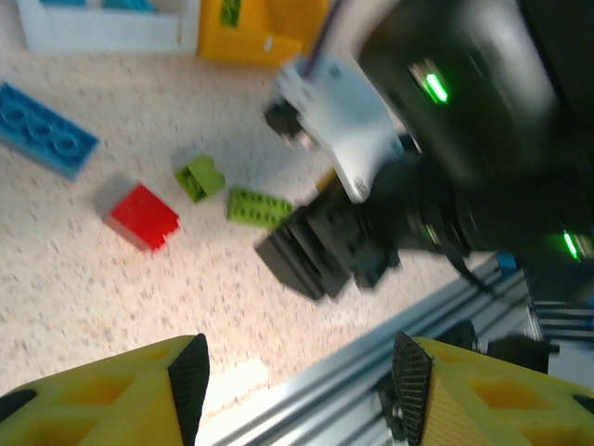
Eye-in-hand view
depth at the red lego at (142, 216) (centimeters): 25.5
the spot at pixel (293, 212)/the blue lego at (46, 139) closer to camera: spot at pixel (293, 212)
the spot at pixel (145, 19) depth estimate (centimeters): 26.8
the spot at pixel (457, 108) or the spot at pixel (490, 388) in front: spot at pixel (490, 388)
real distance the red lego at (142, 216) to the blue lego at (46, 139) (centimeters): 7.8
depth of the spot at pixel (2, 307) (centimeters): 22.5
